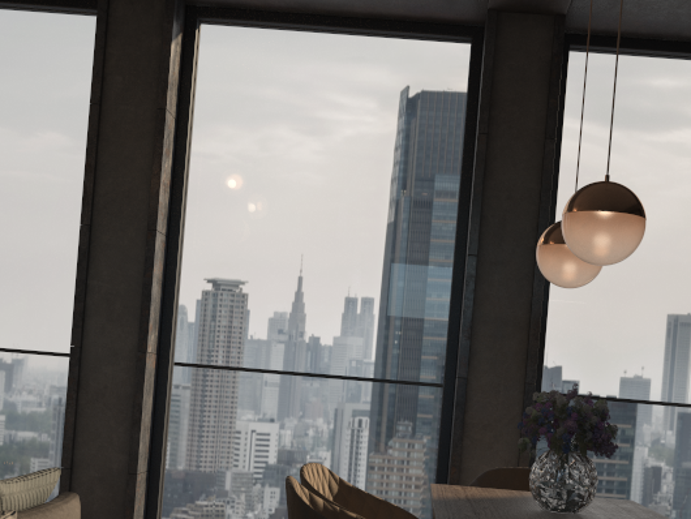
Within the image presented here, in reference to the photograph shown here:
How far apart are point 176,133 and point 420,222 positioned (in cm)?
133

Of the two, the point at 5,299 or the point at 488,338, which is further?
the point at 5,299

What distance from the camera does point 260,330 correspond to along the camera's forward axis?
596 centimetres

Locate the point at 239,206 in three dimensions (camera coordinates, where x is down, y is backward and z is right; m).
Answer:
(-0.27, -6.05, -0.55)

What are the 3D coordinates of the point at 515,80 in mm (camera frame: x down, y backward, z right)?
(-869, -5762, 836)

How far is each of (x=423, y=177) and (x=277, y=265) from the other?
876 millimetres

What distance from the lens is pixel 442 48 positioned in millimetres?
6077

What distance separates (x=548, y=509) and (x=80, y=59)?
149 inches

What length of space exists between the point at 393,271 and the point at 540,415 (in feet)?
8.18

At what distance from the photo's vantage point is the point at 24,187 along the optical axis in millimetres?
6130

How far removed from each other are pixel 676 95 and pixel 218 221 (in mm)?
2433

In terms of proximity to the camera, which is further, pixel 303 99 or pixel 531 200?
pixel 303 99

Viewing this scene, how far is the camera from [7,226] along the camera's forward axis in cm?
611

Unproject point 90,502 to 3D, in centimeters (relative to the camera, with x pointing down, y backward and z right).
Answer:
(120, -565, -126)

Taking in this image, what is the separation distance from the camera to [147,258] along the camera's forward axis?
574 cm

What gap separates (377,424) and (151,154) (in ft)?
5.76

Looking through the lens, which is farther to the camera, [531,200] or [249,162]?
[249,162]

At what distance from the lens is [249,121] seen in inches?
240

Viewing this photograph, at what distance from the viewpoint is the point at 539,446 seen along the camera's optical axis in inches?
229

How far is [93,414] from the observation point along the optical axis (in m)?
5.70

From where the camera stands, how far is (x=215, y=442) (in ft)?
19.4
